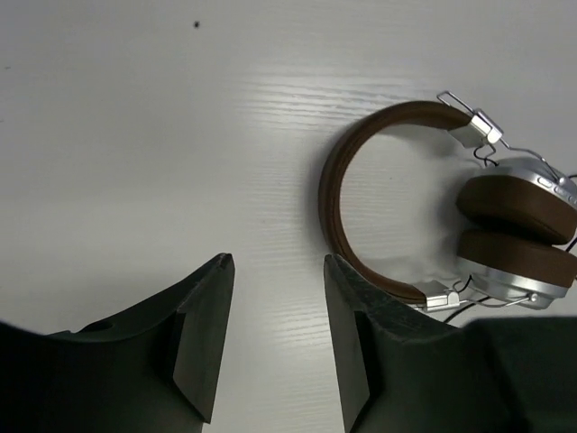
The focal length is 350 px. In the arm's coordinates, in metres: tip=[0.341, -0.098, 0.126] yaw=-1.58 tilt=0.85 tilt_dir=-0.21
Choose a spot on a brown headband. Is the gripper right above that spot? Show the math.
Brown headband: pixel (424, 113)
Where the gripper would land: (249, 234)
Error right in the picture ≈ 0.120 m
Error up in the picture ≈ 0.085 m
Picture right, in the arm's axes = (cos(yaw), sin(yaw)) = (cos(-1.58), sin(-1.58)) = (-0.009, -1.000)
Picture up, in the arm's axes = (-sin(yaw), cos(yaw)) = (1.000, -0.009)
Move = error right × picture right + error up × picture up = 0.120 × (-0.009, -1.000) + 0.085 × (1.000, -0.009) = (0.084, -0.121) m
Goal = tip + move = (0.341, -0.098) + (0.084, -0.121) = (0.425, -0.219) m
Length of the move = √(0.084² + (-0.121)²) = 0.147 m
Lined up (within 0.02 m)? 0.147 ≥ 0.02, so no
